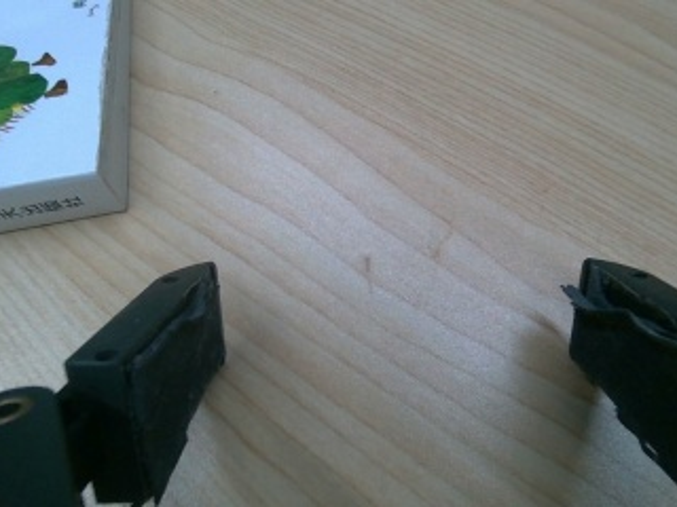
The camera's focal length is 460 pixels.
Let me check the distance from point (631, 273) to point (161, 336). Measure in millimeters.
78 millimeters
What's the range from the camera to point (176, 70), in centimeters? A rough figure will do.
15 centimeters
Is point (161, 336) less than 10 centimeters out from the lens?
yes
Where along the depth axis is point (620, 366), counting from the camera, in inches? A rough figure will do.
3 inches
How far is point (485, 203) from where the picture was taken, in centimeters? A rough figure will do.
12 centimeters
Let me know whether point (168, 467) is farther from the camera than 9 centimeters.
no
